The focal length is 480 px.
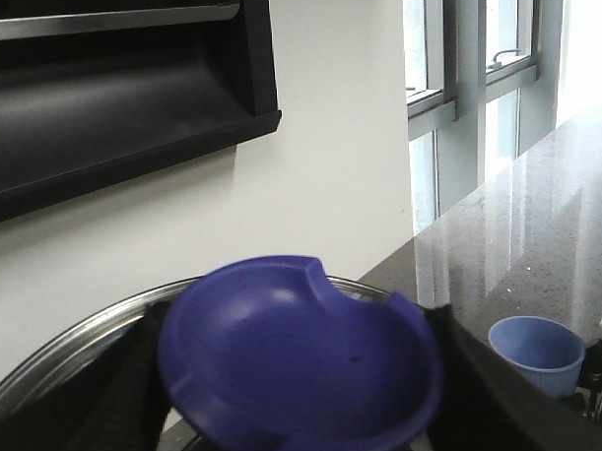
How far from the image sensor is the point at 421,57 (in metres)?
1.665

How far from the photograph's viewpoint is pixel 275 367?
10.0cm

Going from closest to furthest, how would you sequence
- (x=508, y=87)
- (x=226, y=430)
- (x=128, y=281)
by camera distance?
1. (x=226, y=430)
2. (x=128, y=281)
3. (x=508, y=87)

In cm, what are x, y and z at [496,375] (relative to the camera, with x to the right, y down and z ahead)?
(3.2, 2.4, 8.1)

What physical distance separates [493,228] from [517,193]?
0.195 meters

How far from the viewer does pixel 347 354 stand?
0.102m

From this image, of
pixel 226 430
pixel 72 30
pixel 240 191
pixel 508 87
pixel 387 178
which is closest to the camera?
pixel 226 430

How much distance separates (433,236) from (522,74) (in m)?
1.622

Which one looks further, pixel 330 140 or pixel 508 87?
pixel 508 87

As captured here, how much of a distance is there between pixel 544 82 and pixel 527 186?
4.900 feet

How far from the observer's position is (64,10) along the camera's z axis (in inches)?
14.82

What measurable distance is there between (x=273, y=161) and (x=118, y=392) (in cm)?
55.3

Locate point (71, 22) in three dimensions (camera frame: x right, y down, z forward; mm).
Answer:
(-168, -149, 352)

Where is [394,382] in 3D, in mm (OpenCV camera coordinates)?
(18, 30, 95)

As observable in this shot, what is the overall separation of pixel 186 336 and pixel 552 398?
6.5cm

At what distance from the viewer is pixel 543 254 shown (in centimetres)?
81.9

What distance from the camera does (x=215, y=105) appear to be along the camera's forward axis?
48.2 centimetres

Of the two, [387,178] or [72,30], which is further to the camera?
[387,178]

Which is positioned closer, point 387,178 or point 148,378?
point 148,378

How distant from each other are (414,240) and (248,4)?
0.591 metres

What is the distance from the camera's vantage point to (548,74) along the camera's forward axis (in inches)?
89.76

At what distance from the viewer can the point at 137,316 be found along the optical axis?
208 millimetres

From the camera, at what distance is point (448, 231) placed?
0.937 meters
